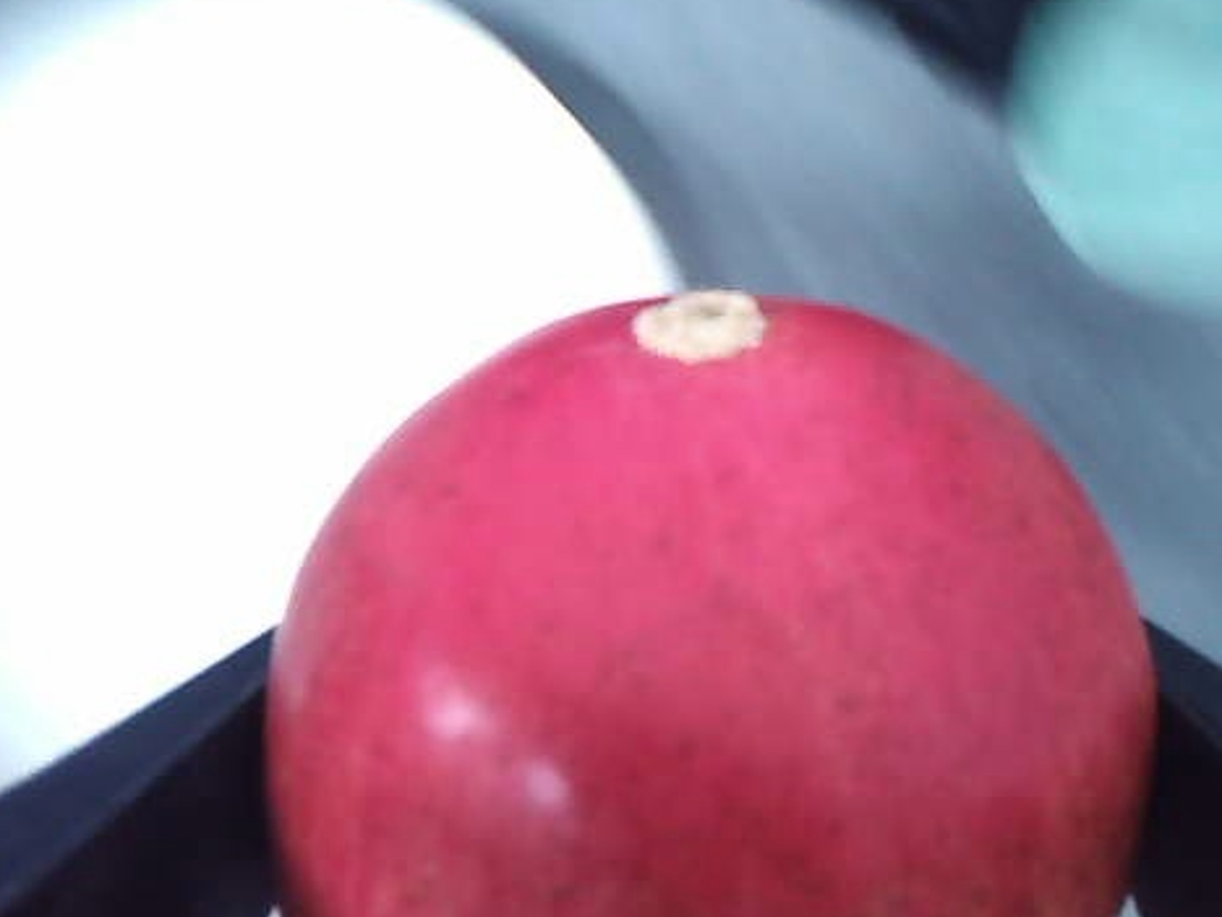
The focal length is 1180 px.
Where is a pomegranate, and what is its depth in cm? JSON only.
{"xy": [711, 657], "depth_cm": 7.3}
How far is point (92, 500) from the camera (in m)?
0.286
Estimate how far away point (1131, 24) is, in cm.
22.9
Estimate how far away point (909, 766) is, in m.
0.072
